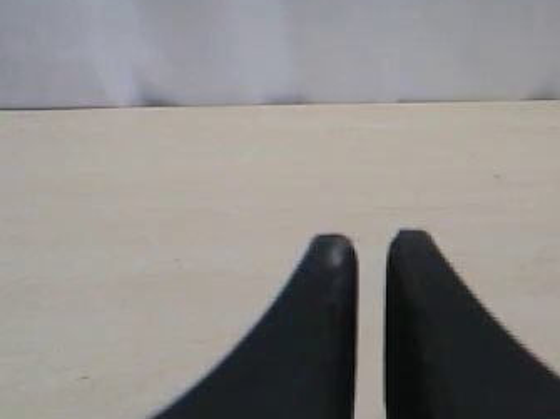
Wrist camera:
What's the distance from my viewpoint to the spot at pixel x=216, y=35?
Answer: 26.9 inches.
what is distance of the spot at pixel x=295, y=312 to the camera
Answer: 3.7 inches.
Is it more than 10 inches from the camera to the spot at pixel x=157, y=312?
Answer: Yes.
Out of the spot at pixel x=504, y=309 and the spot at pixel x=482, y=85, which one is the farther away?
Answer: The spot at pixel x=482, y=85.
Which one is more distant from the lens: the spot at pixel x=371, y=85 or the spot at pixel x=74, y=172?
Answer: The spot at pixel x=371, y=85.
